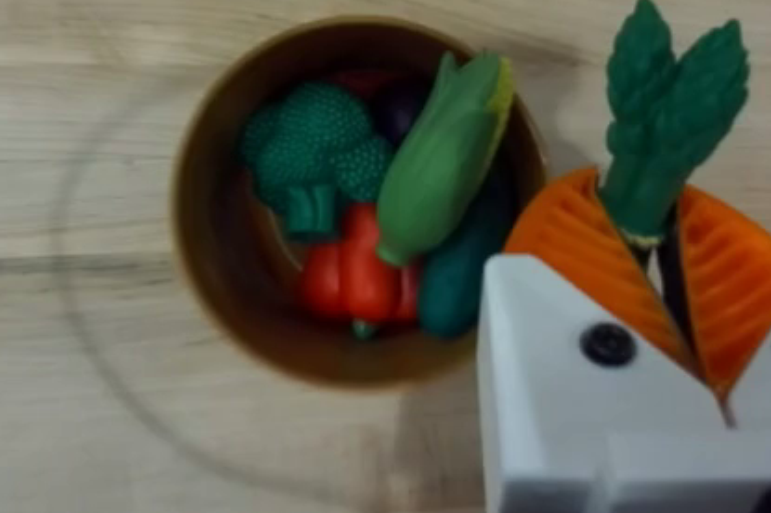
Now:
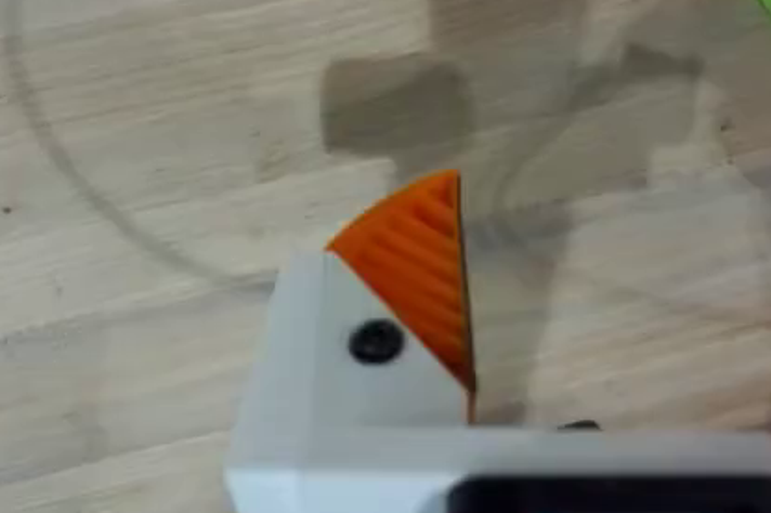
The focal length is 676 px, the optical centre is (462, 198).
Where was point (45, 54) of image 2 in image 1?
out of view
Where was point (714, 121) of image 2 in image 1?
out of view
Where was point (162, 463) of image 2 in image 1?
out of view
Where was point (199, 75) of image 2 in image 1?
out of view
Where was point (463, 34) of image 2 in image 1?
out of view
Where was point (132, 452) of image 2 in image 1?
out of view
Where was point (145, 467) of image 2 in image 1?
out of view
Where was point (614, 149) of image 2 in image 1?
out of view
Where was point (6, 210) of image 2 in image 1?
out of view
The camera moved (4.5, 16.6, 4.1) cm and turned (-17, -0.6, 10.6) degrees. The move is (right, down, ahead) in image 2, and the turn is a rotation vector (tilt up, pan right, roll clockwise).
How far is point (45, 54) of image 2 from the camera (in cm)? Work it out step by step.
Match in image 1: out of view, so can't triangulate
Estimated depth ≈ 29.8 cm
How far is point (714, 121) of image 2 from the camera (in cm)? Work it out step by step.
Match in image 1: out of view, so can't triangulate
Estimated depth ≈ 34.5 cm
